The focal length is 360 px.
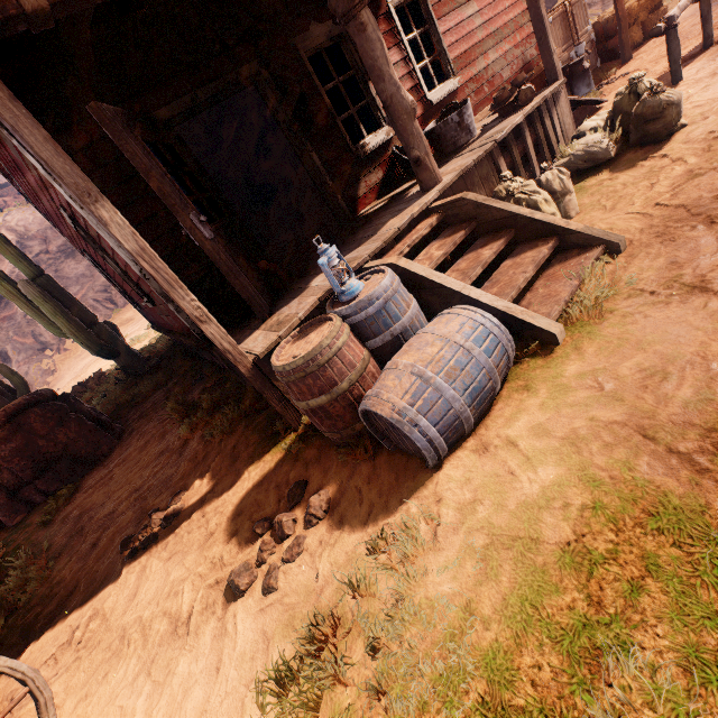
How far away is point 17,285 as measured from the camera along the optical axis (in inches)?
343

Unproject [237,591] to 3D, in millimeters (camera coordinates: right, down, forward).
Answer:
(-789, 1508, 2326)

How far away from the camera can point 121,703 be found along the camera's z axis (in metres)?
2.19

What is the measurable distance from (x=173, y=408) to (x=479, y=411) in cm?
488

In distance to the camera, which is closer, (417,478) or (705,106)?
(417,478)

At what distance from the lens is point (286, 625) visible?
78.6 inches

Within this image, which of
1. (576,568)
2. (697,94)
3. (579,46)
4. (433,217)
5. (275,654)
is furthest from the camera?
(579,46)

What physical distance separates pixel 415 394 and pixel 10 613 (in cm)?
508

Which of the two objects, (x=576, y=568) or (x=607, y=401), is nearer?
(x=576, y=568)

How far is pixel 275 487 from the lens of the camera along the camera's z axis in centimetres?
302

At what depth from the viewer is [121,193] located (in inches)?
160

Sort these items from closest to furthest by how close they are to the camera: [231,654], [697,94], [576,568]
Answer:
[576,568]
[231,654]
[697,94]

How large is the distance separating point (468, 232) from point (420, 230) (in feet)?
1.62

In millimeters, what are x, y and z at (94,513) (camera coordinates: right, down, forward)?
(-3450, 2014, 4688)

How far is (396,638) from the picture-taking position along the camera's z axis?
1.53 metres

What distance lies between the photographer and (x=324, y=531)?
2369mm

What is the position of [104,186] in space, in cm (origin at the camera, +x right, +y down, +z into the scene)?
(-281, -190, 396)

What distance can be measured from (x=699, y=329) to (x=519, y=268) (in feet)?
4.50

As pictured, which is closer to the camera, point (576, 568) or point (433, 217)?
point (576, 568)

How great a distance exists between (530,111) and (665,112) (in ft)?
4.93

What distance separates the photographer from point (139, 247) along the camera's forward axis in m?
2.65

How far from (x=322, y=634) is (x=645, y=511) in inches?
61.9

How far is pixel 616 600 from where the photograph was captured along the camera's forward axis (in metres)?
1.31
